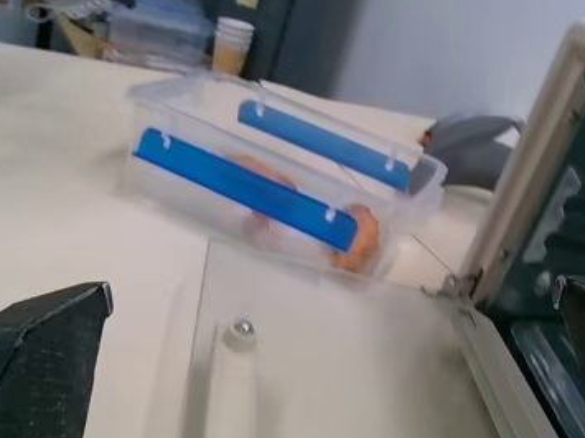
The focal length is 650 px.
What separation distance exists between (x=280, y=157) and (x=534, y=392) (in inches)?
7.50

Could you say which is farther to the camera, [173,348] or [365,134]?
[365,134]

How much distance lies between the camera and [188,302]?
0.352 meters

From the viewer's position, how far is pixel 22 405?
7.1 centimetres

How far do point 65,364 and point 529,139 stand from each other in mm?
298

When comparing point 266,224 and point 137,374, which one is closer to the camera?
point 137,374

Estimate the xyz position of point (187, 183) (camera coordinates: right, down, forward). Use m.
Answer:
(-0.067, -0.022, 0.417)

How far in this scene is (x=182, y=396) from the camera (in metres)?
0.281

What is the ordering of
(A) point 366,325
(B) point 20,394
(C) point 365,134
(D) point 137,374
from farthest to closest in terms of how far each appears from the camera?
(C) point 365,134, (A) point 366,325, (D) point 137,374, (B) point 20,394

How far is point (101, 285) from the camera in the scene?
97mm

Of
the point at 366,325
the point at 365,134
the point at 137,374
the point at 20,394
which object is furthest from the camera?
the point at 365,134

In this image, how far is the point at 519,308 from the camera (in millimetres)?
361

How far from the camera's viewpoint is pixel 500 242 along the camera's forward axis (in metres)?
0.347

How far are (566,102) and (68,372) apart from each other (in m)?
0.295

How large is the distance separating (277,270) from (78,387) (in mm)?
320

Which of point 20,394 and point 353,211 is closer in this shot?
point 20,394

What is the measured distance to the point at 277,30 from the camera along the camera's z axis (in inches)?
45.11

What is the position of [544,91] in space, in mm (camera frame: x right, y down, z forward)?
(127, -64, 327)

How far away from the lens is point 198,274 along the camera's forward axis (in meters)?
0.382

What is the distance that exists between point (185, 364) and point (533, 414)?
0.526ft

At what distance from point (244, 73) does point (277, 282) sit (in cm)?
88.3

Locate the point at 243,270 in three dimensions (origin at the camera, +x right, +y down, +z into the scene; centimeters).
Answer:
(-3.0, 3.2, 39.7)

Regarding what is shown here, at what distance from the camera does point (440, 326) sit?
1.296 feet
